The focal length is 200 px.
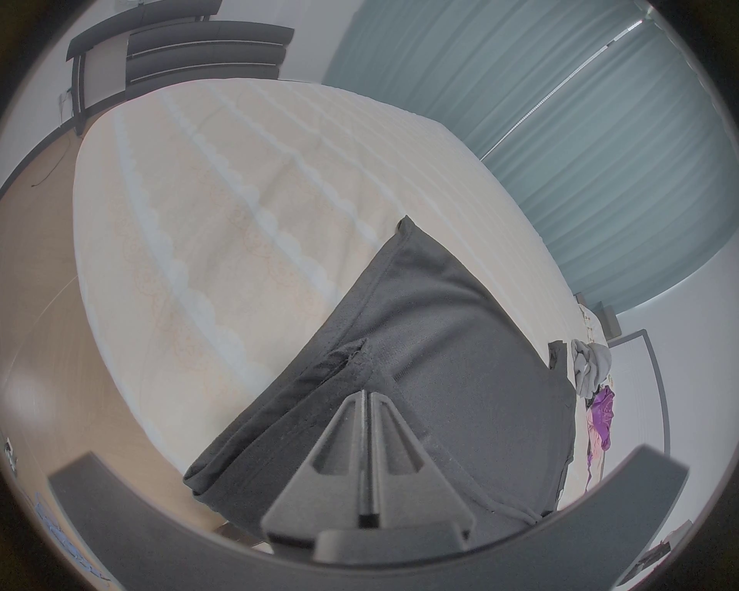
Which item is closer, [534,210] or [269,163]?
[269,163]

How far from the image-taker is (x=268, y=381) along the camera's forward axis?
0.341 feet

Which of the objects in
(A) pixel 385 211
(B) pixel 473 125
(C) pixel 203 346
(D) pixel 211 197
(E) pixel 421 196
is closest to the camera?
(C) pixel 203 346

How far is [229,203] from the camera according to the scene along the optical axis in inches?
5.12

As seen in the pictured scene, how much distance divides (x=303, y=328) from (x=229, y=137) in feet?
0.738

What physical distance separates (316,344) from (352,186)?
17.9 cm

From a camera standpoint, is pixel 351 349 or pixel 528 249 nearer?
pixel 351 349

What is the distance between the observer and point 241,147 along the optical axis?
0.157m

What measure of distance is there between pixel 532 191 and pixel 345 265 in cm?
160.2

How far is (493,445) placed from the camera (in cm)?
15.6

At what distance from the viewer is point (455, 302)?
0.207m

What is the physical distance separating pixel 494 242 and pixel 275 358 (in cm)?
43.7

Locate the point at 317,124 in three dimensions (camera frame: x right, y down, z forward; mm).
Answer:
(-80, -263, 243)

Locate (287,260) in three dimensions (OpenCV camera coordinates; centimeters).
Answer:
(-6.0, -2.6, 14.0)

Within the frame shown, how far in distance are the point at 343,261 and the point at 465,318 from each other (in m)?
0.144

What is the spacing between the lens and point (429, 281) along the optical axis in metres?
0.197

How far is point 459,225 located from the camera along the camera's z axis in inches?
12.18

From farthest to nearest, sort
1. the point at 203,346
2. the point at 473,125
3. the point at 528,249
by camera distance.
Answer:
the point at 473,125
the point at 528,249
the point at 203,346

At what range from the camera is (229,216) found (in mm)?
127

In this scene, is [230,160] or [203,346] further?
[230,160]

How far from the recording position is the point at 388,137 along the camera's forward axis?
0.346 meters

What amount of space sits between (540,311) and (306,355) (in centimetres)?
52.1

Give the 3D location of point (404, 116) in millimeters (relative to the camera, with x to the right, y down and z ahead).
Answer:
(122, -626, 543)
